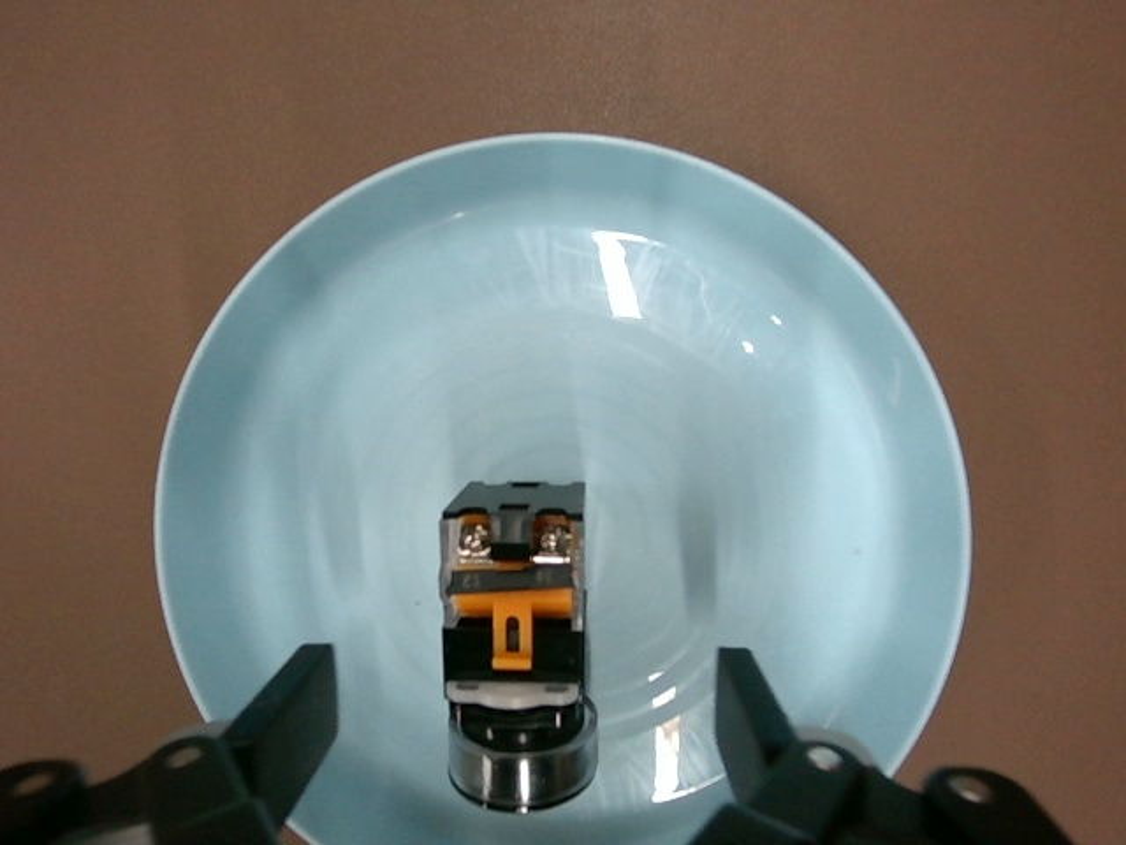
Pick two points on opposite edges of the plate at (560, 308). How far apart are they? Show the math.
Physical size ≈ 18.2 cm
Opposite edges: (157, 490), (966, 490)
Size in the image = 966 − 157 = 809 px
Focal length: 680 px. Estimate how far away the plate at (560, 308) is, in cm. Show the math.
Distance = focal length × physical size ÷ size in the image = 680 × 18.2 ÷ 809 = 15.3 cm
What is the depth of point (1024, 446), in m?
0.17
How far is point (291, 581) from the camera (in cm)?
17.4
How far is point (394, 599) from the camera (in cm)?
17.5
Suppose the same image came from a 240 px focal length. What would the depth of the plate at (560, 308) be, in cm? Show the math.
Distance = focal length × physical size ÷ size in the image = 240 × 18.2 ÷ 809 = 5.4 cm
